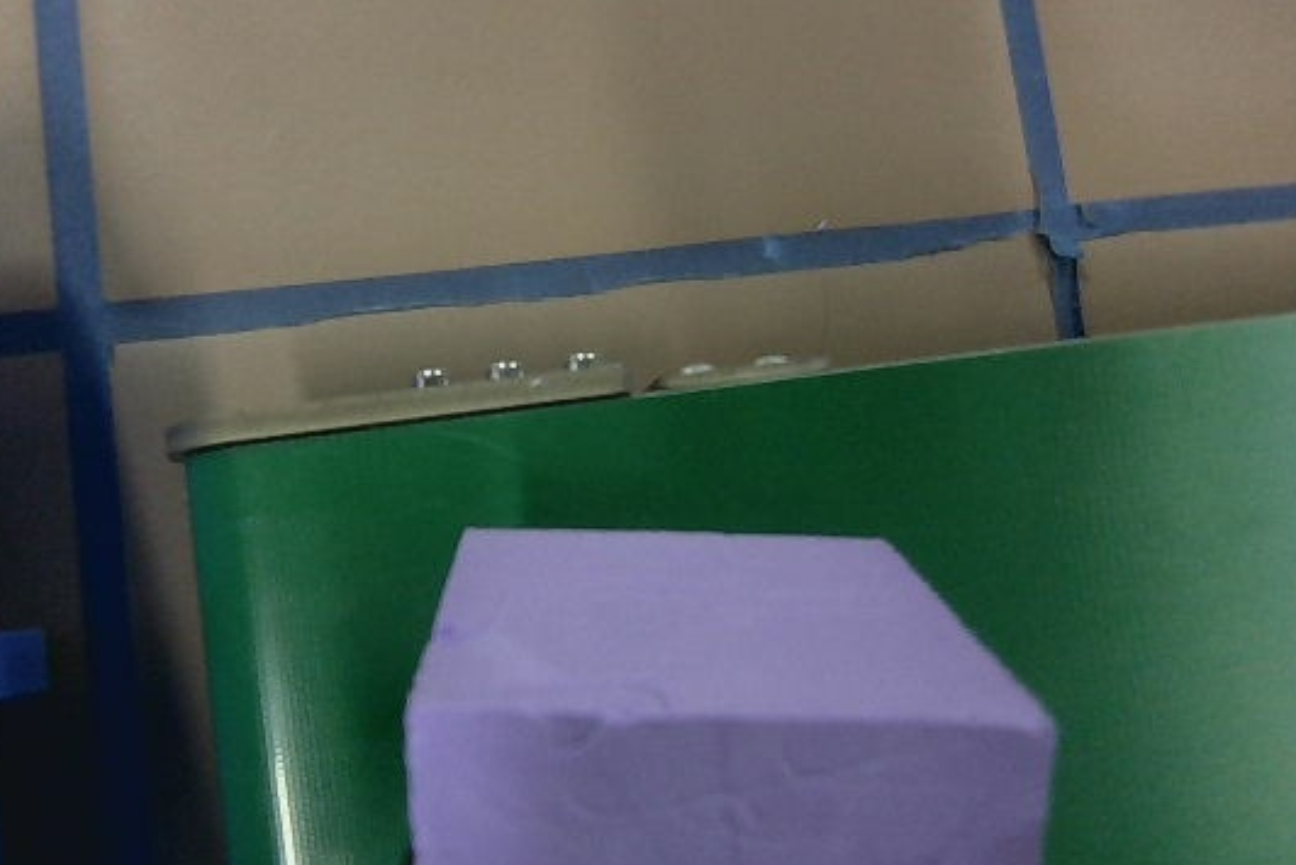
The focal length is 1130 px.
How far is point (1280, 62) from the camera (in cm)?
31.1
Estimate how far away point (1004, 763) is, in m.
0.097
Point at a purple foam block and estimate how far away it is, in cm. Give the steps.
Pixel: (729, 780)
Endpoints: (412, 780), (1048, 780)
Size in pixels = 1048 − 412 = 636 px
Physical size ≈ 5.5 cm
Depth = focal length × physical size ÷ size in pixels = 1130 × 5.5 ÷ 636 = 9.8 cm
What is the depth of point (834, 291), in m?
0.286
